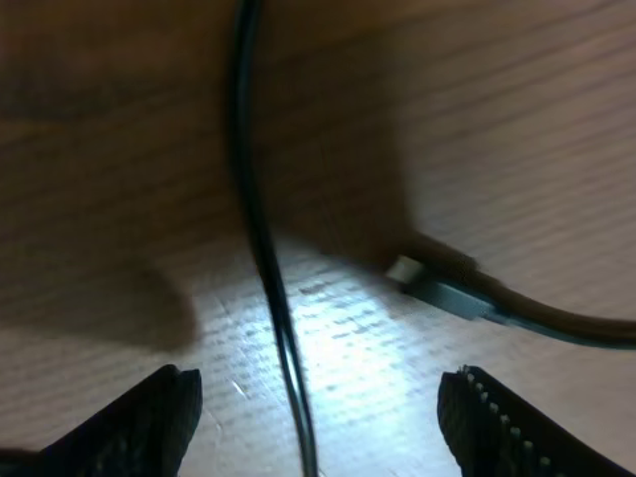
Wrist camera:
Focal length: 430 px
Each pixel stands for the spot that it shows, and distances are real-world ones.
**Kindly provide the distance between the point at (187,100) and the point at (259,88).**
About 1.4 cm.

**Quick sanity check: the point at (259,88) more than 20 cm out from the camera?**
No.

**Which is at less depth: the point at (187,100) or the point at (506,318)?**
The point at (187,100).

